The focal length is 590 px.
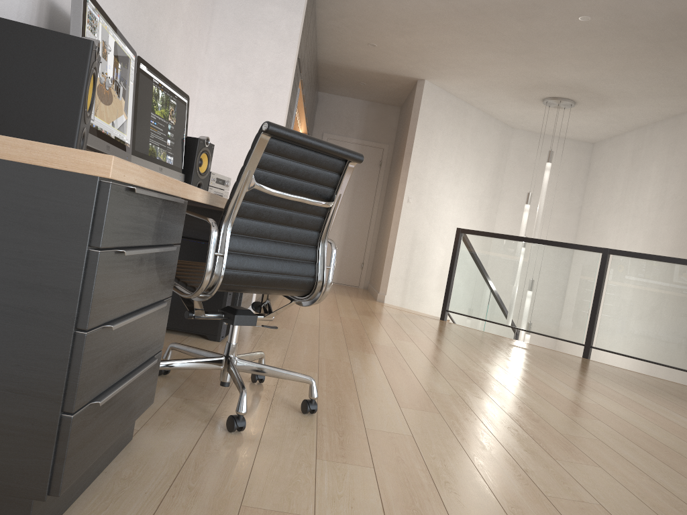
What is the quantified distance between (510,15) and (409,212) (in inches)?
111

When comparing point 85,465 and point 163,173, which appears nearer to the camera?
point 85,465

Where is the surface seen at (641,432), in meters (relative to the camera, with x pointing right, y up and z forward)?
(1.46, -0.85, 2.90)

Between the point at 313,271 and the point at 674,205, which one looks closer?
the point at 313,271

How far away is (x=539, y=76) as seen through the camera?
6221 mm

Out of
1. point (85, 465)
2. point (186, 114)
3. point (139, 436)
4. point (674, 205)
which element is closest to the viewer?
point (85, 465)

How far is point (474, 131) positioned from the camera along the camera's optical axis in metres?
7.99

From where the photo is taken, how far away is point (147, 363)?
1542mm

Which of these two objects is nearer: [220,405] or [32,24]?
[32,24]

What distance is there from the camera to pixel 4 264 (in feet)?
3.50

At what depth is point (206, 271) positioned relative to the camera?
187cm

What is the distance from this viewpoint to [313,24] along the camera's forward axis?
17.0 feet

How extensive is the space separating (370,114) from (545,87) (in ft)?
9.16

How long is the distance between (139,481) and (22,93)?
1.03 meters

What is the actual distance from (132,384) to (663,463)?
2.14 m

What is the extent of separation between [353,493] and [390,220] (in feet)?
19.5

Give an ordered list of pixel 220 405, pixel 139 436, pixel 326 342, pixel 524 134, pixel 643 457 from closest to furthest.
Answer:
1. pixel 139 436
2. pixel 220 405
3. pixel 643 457
4. pixel 326 342
5. pixel 524 134

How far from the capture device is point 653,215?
6820mm

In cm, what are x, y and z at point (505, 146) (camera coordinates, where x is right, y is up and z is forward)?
(235, 161, 863)

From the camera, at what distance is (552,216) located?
28.8ft

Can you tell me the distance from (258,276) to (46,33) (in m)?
0.95

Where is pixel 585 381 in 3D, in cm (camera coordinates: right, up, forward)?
(167, -85, 410)

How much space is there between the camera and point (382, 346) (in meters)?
4.05
